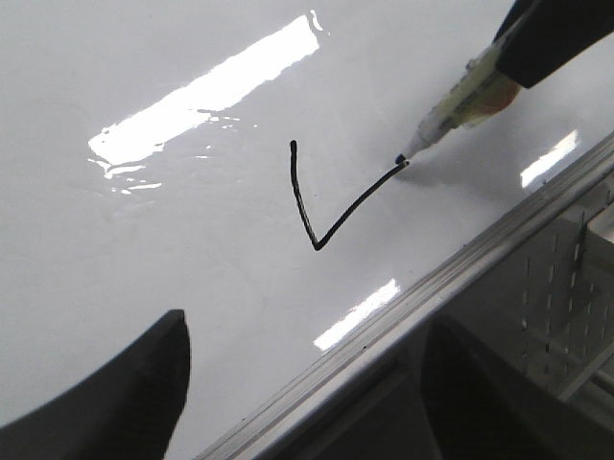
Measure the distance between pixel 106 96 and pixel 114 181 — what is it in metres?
0.050

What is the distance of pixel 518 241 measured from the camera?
0.287 meters

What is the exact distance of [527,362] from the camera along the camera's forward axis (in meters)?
0.530

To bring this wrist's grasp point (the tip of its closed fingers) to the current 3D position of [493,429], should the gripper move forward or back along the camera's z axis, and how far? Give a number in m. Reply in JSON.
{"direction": "back", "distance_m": 0.038}

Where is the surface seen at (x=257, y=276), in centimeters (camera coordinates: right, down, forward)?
(-2.7, 3.6, 25.7)

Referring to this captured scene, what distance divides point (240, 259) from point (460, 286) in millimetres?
127

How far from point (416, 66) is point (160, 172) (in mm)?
177

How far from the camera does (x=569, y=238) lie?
45.1 centimetres

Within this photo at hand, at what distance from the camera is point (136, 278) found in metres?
0.245

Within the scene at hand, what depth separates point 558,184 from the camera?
306mm

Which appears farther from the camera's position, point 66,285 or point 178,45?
point 178,45

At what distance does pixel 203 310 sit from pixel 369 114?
0.505ft

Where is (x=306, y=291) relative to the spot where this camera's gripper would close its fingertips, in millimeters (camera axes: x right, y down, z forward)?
(0, 12, 144)

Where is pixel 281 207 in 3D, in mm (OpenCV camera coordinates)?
(-15, -2, 270)

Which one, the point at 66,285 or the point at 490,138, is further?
the point at 490,138

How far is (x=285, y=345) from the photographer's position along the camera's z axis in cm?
25.2

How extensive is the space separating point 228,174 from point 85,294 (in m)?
0.096

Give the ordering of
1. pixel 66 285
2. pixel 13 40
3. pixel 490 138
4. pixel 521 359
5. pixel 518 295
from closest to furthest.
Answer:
pixel 66 285 < pixel 13 40 < pixel 490 138 < pixel 518 295 < pixel 521 359

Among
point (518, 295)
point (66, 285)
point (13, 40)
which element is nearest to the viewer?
point (66, 285)

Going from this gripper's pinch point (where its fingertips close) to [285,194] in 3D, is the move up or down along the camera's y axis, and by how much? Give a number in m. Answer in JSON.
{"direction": "up", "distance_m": 0.043}

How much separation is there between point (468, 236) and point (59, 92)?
247 millimetres

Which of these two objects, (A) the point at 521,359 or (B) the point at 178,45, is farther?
(A) the point at 521,359

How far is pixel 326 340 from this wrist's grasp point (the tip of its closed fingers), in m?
0.145

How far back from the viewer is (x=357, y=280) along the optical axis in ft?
0.879

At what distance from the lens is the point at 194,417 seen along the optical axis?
23.6 centimetres

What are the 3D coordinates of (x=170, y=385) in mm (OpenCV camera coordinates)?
(-29, 37, 100)

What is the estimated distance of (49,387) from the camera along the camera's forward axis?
227mm
